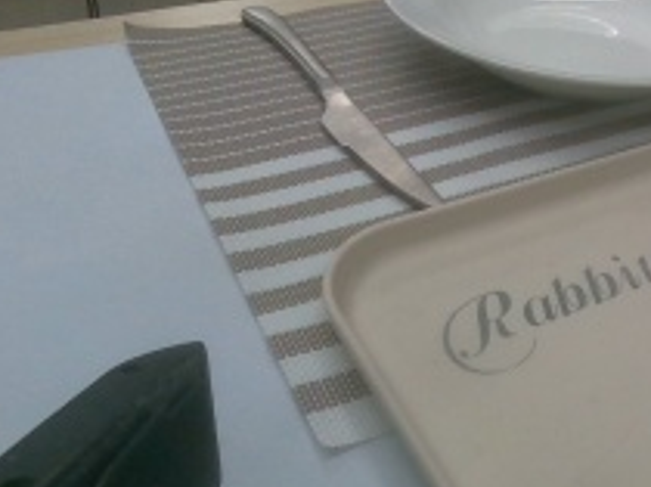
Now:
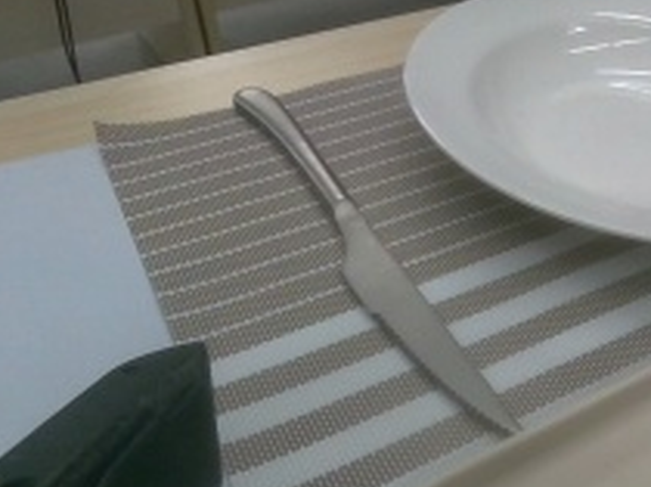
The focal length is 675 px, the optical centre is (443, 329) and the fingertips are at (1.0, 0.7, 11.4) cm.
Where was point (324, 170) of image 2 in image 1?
[314, 62]
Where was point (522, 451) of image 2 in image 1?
[451, 219]
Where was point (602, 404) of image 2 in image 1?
[520, 193]
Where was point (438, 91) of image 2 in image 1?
out of view
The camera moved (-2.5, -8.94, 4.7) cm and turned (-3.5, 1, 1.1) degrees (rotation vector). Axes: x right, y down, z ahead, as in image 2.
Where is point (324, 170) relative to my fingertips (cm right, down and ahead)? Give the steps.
In image 1: (314, 62)
Lens distortion: small
Corrected for the turn = (314, 62) rotated by (3.5, -1, -1.1) degrees = (292, 15)
Parallax in y = 15 − 170 = -155 px
Pixels from centre = 15 − 329 = -314 px
Depth = (focal length × move down − pixels from centre × move ahead) / parallax = (675 × (-8.94) − (-314) × 4.7) / (-155) = (-6034.5 − (-1475.8)) / (-155) = -4558.7 / (-155) = 29.4 cm
Right of the camera = (x − centre x) × depth / focal length = (324 − 443) × 29.4 / 675 = -5.2 cm
Down from the camera = (y − centre y) × depth / focal length = (170 − 329) × 29.4 / 675 = -6.9 cm
From the fingertips = (right, down, depth) − fingertips = (-5.2, -6.9, 29.4) − (1.0, 0.7, 11.4) = (-6.2, -7.6, 18.0) cm
Between the fingers? no
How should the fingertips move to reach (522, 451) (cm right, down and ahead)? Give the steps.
In image 1: (451, 219)
Lens distortion: small
Corrected for the turn = (451, 219) rotated by (3.5, -1, -1.1) degrees = (437, 176)
Parallax in y = 176 − 451 = -275 px
Pixels from centre = 176 − 329 = -153 px
Depth = (focal length × move down − pixels from centre × move ahead) / parallax = (675 × (-8.94) − (-153) × 4.7) / (-275) = (-6034.5 − (-719.1)) / (-275) = -5315.4 / (-275) = 19.3 cm
Right of the camera = (x − centre x) × depth / focal length = (522 − 443) × 19.3 / 675 = 2.3 cm
Down from the camera = (y − centre y) × depth / focal length = (451 − 329) × 19.3 / 675 = 3.5 cm
From the fingertips = (right, down, depth) − fingertips = (2.3, 3.5, 19.3) − (1.0, 0.7, 11.4) = (1.3, 2.8, 7.9) cm
Between the fingers? no
